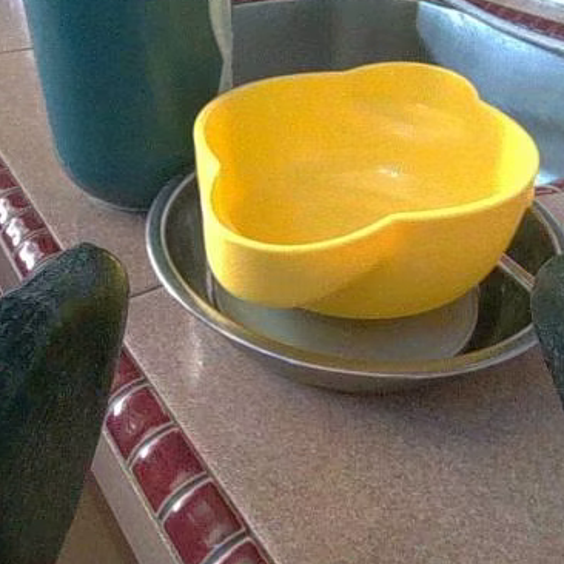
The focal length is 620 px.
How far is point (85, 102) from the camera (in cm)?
23.7
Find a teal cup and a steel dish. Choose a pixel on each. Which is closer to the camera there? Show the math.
Teal cup: pixel (125, 70), depth ≈ 22.8 cm
Steel dish: pixel (308, 342), depth ≈ 18.3 cm
Compare the depths: 18.3 < 22.8
Closer to the camera: steel dish
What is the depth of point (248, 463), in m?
0.170
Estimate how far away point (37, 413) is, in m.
0.066
